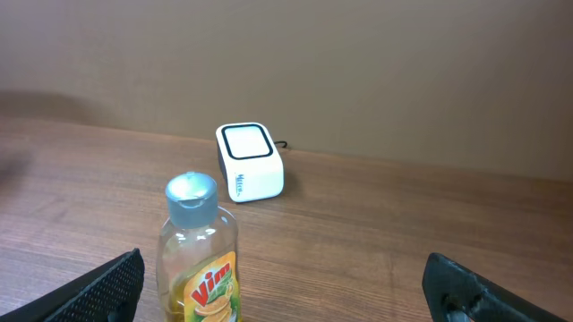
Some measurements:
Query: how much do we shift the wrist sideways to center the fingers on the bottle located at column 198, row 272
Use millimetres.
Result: 56 millimetres left
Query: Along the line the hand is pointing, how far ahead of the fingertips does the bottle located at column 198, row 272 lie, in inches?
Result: 2.8 inches
